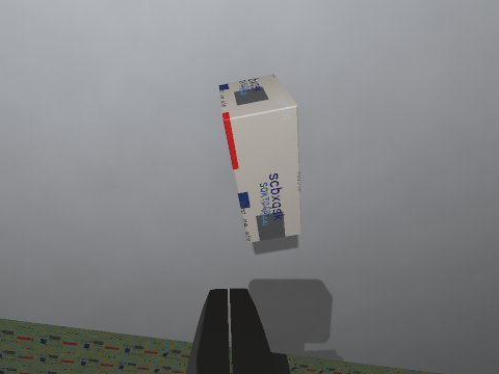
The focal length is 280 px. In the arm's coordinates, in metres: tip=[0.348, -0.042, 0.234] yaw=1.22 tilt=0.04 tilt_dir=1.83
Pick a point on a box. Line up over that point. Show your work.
Box: at (264, 155)
Where the gripper would land: (217, 129)
Gap right in the picture: about 0.030 m
Gap up in the picture: about 0.013 m, after correcting for the viewing angle (in raw pixels, the point is below the landing spot)
Picture right, in the arm's axes = (cos(yaw), sin(yaw)) = (cos(1.22), sin(1.22)) = (0.344, 0.939)
Picture up, in the arm's axes = (-sin(yaw), cos(yaw)) = (-0.939, 0.344)
Move = gap right * picture right + gap up * picture up = 0.030 * (0.344, 0.939) + 0.013 * (-0.939, 0.344) = (-0.002, 0.033) m
Goal = tip + move = (0.348, -0.042) + (-0.002, 0.033) = (0.346, -0.009) m
Length of the move = sqrt((-0.002)^2 + 0.033^2) = 0.033 m
Lined up to begin with (within 0.02 m)? 0.033 >= 0.02, so no
